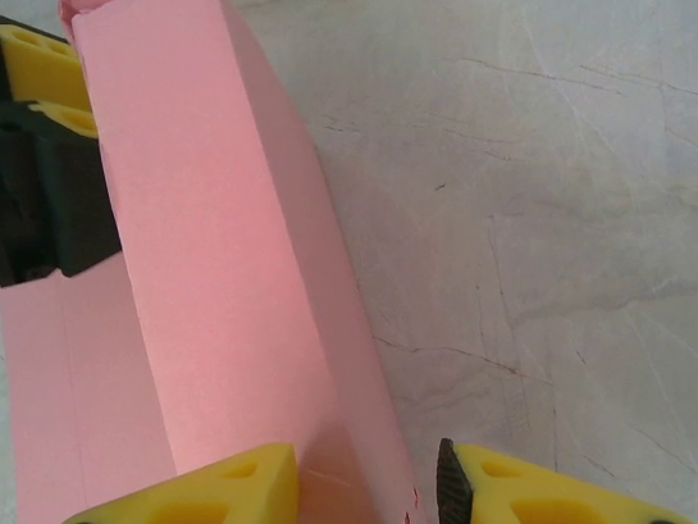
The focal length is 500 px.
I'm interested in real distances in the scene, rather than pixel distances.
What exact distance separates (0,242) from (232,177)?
10.8 centimetres

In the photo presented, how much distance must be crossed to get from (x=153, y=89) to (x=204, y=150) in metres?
0.023

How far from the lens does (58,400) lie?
0.802 feet

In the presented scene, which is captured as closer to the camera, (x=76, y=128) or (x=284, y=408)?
(x=284, y=408)

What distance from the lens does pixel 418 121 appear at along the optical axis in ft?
0.693

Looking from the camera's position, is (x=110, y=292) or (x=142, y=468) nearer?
(x=142, y=468)

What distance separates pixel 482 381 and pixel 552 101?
4.33 inches

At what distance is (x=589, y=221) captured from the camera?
178 mm

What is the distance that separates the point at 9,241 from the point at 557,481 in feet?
0.604

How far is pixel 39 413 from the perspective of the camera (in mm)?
246

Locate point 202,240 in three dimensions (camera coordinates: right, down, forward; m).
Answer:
(-0.032, -0.005, 0.112)

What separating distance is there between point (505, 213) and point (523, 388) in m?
0.065

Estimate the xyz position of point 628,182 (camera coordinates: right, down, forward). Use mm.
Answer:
(100, -28, 177)

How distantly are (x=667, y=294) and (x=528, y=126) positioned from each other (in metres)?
0.079

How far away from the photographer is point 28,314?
0.261 meters

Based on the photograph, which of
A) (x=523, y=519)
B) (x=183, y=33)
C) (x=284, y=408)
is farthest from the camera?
(x=183, y=33)

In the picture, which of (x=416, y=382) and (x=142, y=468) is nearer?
(x=416, y=382)

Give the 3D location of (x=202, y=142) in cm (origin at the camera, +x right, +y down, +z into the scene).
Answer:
(-3.3, -2.7, 11.6)

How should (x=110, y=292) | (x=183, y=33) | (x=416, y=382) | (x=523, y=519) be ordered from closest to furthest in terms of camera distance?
(x=523, y=519), (x=183, y=33), (x=416, y=382), (x=110, y=292)

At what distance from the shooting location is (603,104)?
0.611 ft

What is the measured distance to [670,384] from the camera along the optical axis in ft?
0.519

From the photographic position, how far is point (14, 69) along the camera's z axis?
0.667 feet

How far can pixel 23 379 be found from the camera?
0.832ft
